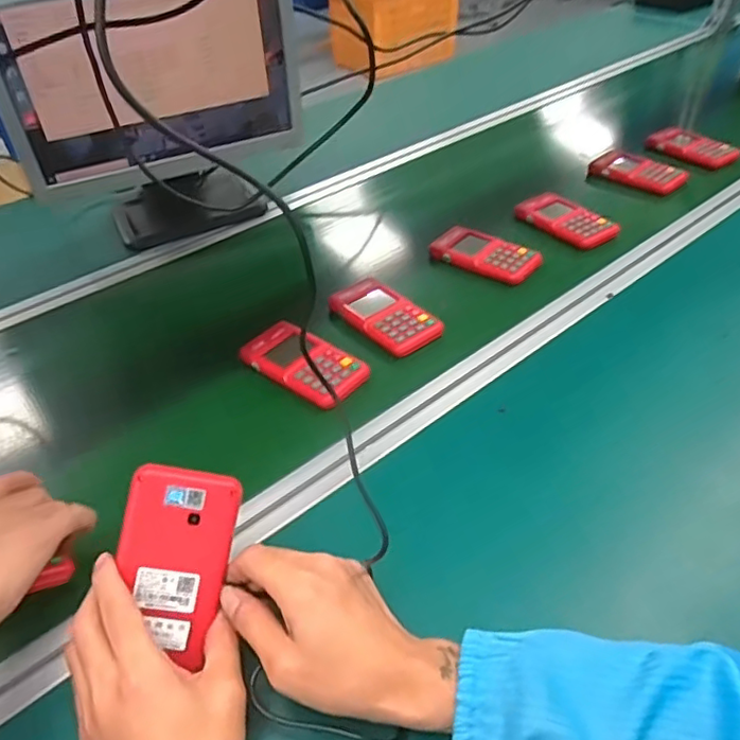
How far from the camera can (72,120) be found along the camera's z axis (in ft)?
2.35

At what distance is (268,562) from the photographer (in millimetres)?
388

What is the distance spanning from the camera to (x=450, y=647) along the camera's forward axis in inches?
15.03

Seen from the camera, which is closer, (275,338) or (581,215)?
(275,338)

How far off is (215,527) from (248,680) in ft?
0.31

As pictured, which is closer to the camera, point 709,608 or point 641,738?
point 641,738

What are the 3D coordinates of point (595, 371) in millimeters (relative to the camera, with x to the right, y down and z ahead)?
(240, 2, 659)

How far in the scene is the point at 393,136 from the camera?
142.6cm

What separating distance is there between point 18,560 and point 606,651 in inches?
14.26

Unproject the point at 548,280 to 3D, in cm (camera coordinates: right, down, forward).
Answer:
(22.8, -11.5, 79.0)

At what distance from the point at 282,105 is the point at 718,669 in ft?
2.55

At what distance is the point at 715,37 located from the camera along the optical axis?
131.7 cm

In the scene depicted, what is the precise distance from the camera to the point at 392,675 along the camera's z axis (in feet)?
1.16

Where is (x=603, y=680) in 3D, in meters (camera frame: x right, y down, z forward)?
(0.131, 0.174, 0.346)

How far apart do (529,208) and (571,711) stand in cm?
64.2

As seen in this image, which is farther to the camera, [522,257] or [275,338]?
[522,257]

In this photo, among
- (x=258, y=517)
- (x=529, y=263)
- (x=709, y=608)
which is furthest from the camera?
(x=529, y=263)

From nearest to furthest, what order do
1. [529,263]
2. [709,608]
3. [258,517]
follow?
[258,517]
[709,608]
[529,263]

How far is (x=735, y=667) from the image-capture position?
1.100 ft

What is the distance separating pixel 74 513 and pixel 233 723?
190mm

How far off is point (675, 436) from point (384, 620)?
361mm

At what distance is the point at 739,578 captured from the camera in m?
0.55

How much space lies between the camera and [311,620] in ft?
1.19
